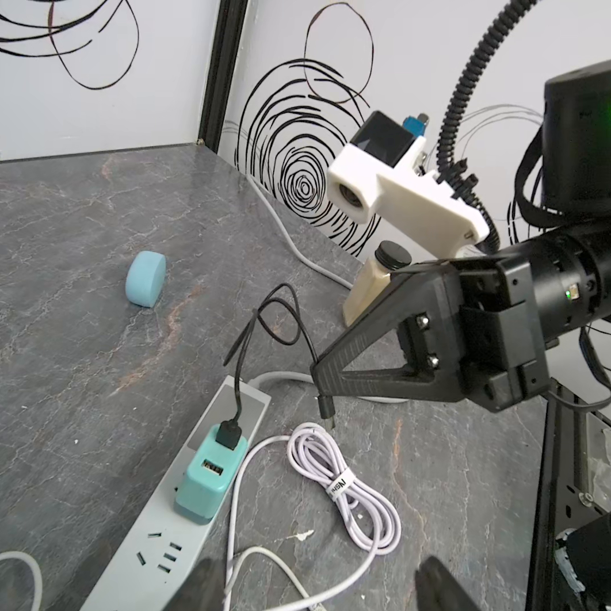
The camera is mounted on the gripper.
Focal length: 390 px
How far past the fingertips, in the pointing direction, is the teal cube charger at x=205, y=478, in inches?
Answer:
Around 4.1 in to go.
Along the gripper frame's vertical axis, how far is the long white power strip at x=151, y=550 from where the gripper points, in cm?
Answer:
It's 11.4 cm down in the gripper's frame.
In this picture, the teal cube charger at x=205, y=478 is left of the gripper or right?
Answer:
left
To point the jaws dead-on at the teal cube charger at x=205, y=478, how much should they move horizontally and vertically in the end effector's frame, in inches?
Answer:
It's 2.5 in to the left and 2.9 in down.
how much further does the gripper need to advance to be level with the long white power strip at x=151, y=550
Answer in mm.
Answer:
About 92 mm along the axis.
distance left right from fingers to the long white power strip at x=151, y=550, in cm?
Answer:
Close to 9.8 cm to the left.
